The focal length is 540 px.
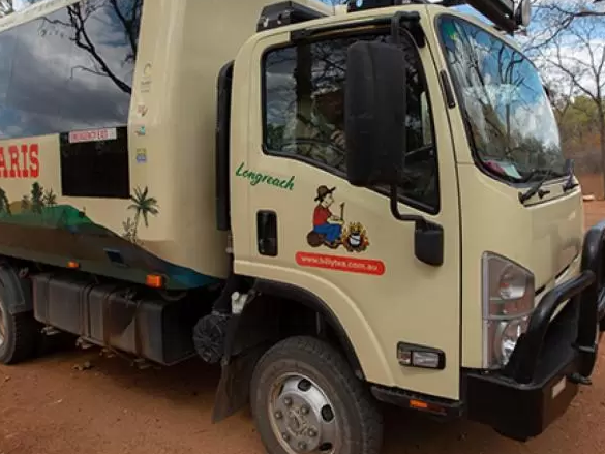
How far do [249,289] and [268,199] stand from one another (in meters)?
0.68

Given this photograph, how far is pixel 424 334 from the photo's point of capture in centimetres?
265

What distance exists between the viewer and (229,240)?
3.60 meters

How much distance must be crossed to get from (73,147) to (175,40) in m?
1.23

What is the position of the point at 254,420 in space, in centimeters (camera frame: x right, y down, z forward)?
(-29, 120, 347)

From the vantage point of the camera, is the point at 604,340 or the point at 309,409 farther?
the point at 604,340

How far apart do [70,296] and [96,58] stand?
2.00 metres

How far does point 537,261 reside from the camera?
8.44 feet

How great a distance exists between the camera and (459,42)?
268 centimetres

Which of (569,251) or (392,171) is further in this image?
(569,251)

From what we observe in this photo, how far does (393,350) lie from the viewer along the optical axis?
2756 millimetres

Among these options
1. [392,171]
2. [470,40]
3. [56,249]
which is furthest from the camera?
[56,249]

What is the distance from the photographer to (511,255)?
242 centimetres

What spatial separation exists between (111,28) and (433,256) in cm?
271

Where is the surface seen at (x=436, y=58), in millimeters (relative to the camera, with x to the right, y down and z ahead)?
(647, -811, 2506)

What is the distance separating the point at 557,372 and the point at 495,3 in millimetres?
2152

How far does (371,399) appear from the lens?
9.79ft

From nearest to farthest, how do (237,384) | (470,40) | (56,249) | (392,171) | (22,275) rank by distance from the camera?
1. (392,171)
2. (470,40)
3. (237,384)
4. (56,249)
5. (22,275)

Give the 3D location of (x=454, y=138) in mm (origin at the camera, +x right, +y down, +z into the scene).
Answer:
(712, -417, 2458)

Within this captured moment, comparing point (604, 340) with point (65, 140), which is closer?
point (65, 140)

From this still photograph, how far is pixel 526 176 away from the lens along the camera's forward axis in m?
2.70

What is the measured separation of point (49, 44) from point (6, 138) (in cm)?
92

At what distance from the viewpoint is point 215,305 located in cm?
357
